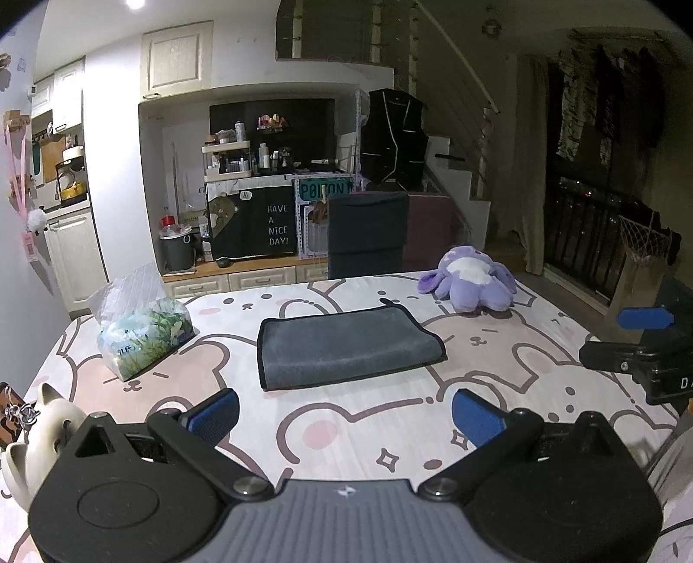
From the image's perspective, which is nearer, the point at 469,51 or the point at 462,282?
the point at 462,282

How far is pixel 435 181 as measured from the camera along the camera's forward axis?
220.4cm

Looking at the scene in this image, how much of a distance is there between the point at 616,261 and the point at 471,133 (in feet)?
5.394

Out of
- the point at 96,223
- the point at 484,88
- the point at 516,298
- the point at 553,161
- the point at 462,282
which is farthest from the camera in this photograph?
the point at 553,161

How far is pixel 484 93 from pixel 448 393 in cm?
254.3

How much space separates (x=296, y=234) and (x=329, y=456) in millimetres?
2047

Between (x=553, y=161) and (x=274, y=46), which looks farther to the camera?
(x=553, y=161)

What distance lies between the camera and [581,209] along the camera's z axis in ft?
7.474

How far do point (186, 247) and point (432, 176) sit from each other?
1858 millimetres

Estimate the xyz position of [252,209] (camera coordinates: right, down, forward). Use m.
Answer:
(-0.639, -0.735, 2.080)

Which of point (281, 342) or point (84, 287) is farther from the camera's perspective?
point (84, 287)

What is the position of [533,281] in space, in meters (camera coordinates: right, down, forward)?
(1.745, -0.322, 2.635)

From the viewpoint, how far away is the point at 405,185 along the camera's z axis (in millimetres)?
2129

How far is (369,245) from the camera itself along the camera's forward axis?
4.718 ft

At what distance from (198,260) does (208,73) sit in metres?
1.365

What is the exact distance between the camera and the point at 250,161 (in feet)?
6.462

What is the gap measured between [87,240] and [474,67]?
325.8 centimetres

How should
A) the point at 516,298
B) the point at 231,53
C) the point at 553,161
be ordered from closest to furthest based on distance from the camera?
the point at 516,298 < the point at 231,53 < the point at 553,161

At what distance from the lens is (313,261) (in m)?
2.300

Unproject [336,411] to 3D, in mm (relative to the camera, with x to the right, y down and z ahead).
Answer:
(-12, 131, 434)

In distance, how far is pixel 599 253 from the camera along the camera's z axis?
2.187m

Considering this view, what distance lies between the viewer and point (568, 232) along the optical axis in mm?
2497

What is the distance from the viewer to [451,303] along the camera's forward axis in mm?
703
